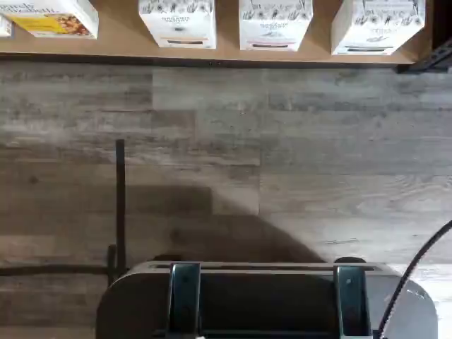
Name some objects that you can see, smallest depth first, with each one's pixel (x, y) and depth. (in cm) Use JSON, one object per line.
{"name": "white tea box", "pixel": [359, 27], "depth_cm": 71.0}
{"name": "white tea box", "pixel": [265, 25], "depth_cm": 72.7}
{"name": "white tea box", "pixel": [172, 23], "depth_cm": 75.6}
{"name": "white and yellow box", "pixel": [42, 18], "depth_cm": 78.6}

